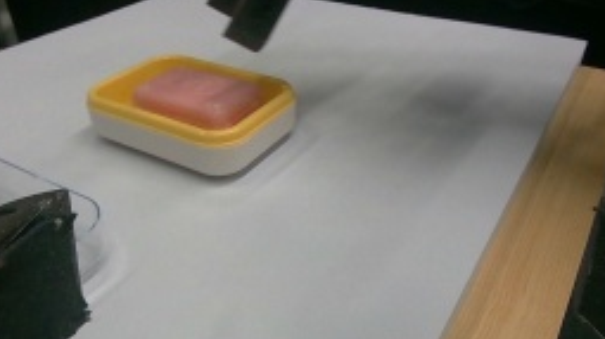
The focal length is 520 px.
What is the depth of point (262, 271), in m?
0.26
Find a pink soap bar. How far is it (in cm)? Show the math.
Pixel: (205, 98)
Endpoints: (143, 85), (254, 111)
Span in the image = sqrt((254 - 143)^2 + (111 - 85)^2) = 114 px
Real span ≈ 7.9 cm
Distance from the camera = focal length * real span / span in the image = 520 * 7.9 / 114 = 36.0 cm
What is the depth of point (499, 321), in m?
0.25
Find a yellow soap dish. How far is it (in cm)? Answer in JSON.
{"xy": [214, 150], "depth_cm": 31.2}
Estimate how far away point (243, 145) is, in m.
0.32
